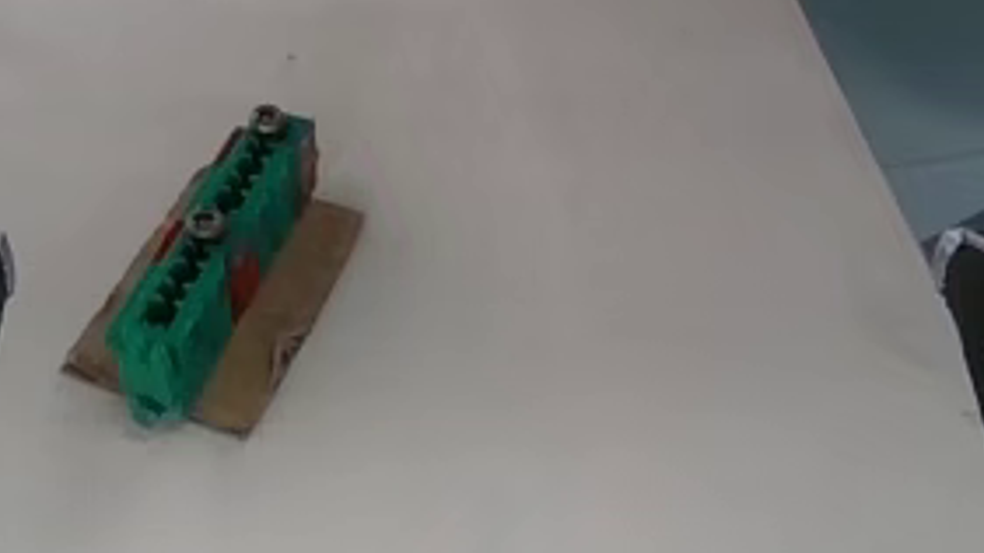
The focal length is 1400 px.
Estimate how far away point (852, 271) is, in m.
0.198
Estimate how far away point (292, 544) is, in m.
0.170
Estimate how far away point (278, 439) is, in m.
0.181
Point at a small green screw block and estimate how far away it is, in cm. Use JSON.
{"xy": [173, 327], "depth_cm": 17.5}
